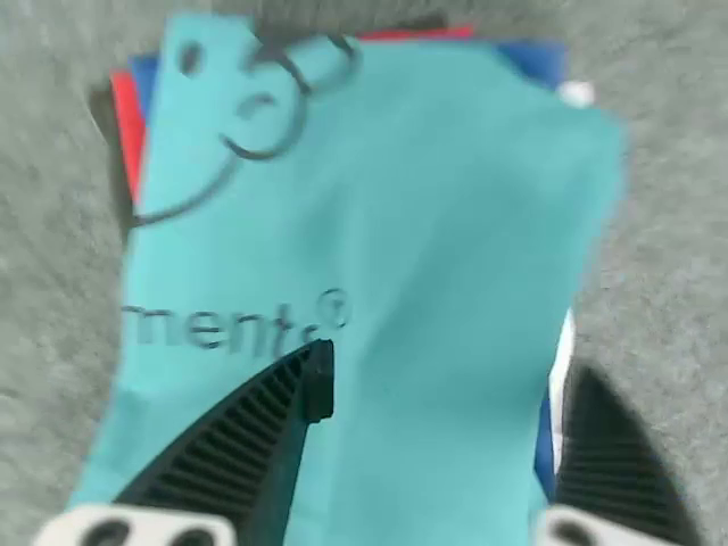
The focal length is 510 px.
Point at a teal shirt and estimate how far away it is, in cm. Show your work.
Location: (415, 226)
Opposite edges: (129, 246), (559, 332)
Span in the image = sqrt((559 - 129)^2 + (332 - 246)^2) = 439 px
Real span ≈ 14.1 cm
Depth = focal length * real span / span in the image = 510 * 14.1 / 439 = 16.4 cm
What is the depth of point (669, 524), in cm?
7.7
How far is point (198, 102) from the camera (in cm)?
16.8
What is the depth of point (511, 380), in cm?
16.0
